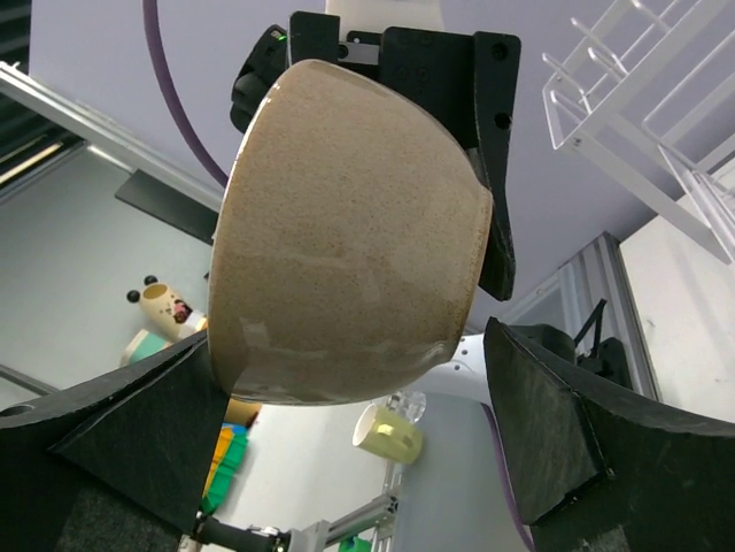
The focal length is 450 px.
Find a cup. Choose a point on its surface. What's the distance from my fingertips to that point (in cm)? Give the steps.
Where the fingertips would meet: at (360, 329), depth ≈ 14.9 cm
Cup: at (384, 434), depth ≈ 78.3 cm
Ahead = object depth − fingertip depth = 78.3 − 14.9 = 63.4 cm
Right of the fingertips ≈ 1.9 cm
Down from the fingertips ≈ 26.0 cm
Straight-line distance = √(ahead² + right² + down²) = √(63.4² + 1.9² + 26.0²) = 68.6 cm
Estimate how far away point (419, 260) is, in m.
0.114
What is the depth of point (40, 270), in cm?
248.4
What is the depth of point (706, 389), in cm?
41.1
